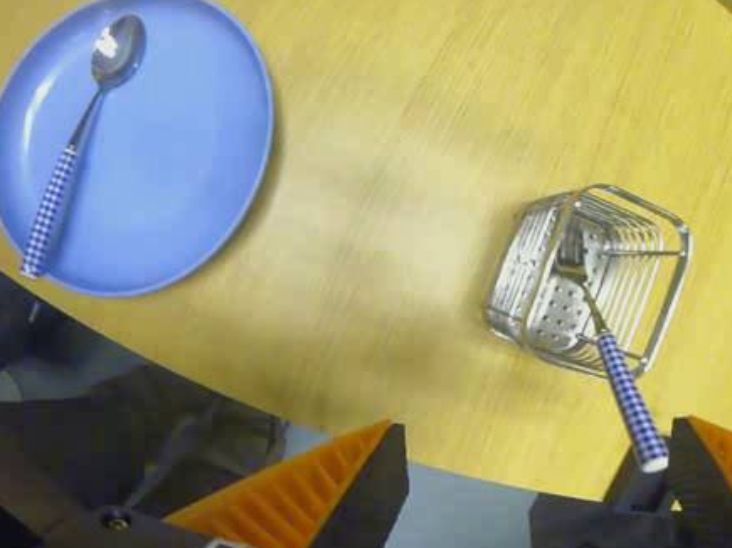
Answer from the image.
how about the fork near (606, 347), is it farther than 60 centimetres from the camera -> No.
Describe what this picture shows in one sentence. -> A spoon with a blue and white checked handle lies on a blue plate, and a matching fork stands in a metal wire basket on a wooden table, with orange and black gripper fingers at the bottom edge.
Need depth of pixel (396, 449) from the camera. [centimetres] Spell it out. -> Fifteen centimetres.
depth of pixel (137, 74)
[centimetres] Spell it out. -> Thirty-two centimetres.
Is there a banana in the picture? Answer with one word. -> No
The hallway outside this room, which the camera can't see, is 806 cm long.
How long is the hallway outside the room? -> The hallway is 806 cm long.
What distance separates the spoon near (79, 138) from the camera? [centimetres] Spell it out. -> Thirty-two centimetres.
